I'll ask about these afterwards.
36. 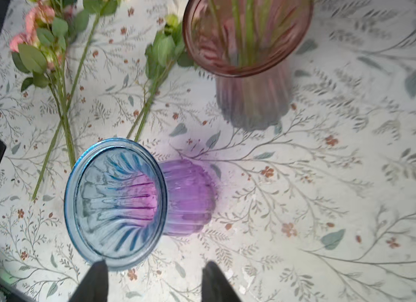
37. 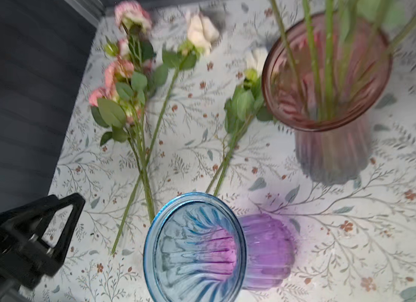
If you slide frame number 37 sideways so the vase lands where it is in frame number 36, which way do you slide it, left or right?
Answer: left
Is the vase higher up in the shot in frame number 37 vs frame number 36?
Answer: no
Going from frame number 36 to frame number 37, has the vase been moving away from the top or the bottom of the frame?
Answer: the top
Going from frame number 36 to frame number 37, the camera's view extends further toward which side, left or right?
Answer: left
